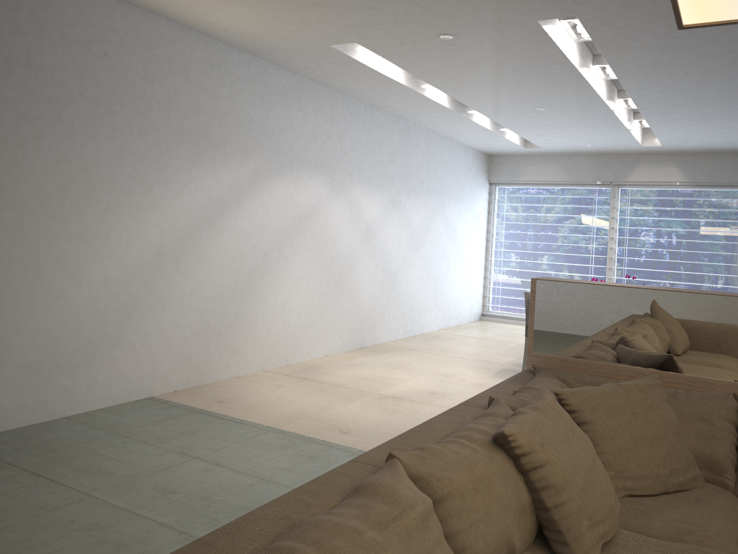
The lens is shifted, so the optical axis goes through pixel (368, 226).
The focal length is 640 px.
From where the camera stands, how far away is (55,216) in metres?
3.58

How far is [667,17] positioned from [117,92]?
10.8ft

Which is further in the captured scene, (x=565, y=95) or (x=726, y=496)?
(x=565, y=95)

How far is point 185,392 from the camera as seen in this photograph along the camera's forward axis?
439 cm

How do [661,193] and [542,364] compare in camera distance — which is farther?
[661,193]

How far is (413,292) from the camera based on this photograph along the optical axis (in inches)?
299

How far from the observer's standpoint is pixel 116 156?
3.92m

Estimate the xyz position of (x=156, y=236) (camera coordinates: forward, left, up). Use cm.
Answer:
(421, 141, -7)

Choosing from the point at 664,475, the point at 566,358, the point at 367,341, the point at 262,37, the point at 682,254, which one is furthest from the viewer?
the point at 682,254

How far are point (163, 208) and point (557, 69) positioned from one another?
10.0 feet

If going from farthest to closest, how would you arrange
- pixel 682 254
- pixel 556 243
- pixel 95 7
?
pixel 556 243
pixel 682 254
pixel 95 7

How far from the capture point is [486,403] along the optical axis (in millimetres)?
2076

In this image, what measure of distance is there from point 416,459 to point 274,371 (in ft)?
13.0

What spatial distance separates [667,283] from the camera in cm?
853

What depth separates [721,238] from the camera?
8.23 meters

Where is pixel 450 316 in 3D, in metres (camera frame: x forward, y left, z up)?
(8.61, -1.10, -1.21)

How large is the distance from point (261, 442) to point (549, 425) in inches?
83.5

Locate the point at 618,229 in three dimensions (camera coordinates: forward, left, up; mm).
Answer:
(8866, -3475, -31)

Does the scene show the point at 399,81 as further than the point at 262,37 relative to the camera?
Yes

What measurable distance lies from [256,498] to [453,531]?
162 cm

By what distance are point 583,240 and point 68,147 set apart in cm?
729

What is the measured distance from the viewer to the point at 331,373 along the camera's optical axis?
208 inches

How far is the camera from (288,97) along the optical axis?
5364 mm
